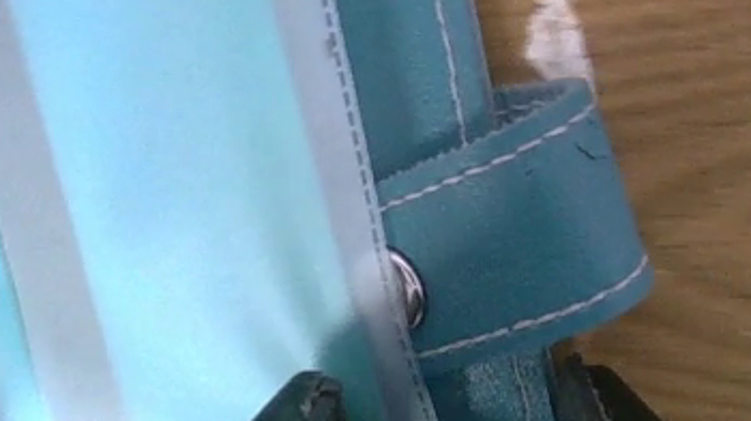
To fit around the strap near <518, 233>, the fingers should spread 2.3cm.
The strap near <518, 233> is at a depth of 8.2cm.
